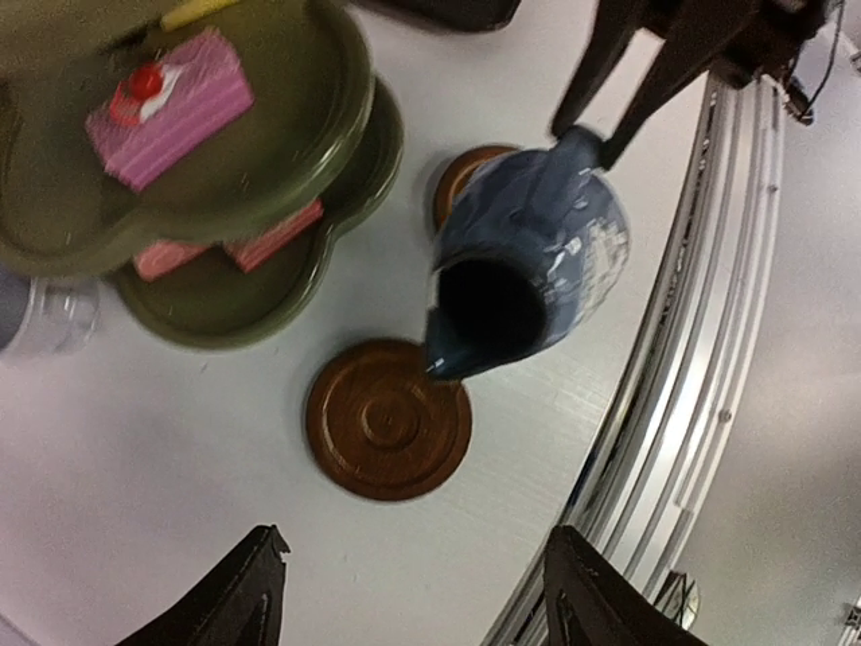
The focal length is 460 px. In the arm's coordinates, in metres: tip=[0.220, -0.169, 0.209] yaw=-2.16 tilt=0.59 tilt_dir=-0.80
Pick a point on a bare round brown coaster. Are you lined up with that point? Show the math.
Bare round brown coaster: at (390, 431)
Spot straight below the gripper: (375, 438)
Error right in the image ≈ 0.010 m
Error up in the image ≈ 0.004 m
Image right, in the arm's axes = (cos(yaw), sin(yaw)) = (cos(-2.16), sin(-2.16)) = (-0.556, -0.831)
Image up, in the arm's axes = (-sin(yaw), cos(yaw)) = (0.831, -0.556)
Move = error right × image right + error up × image up = 0.010 × (-0.556, -0.831) + 0.004 × (0.831, -0.556) = (-0.002, -0.011) m
Goal = tip + move = (0.220, -0.169) + (-0.002, -0.011) = (0.218, -0.180) m
Distance to move = √((-0.002)² + (-0.011)²) = 0.011 m
Lined up (within 0.02 m)? 0.011 < 0.02, so yes
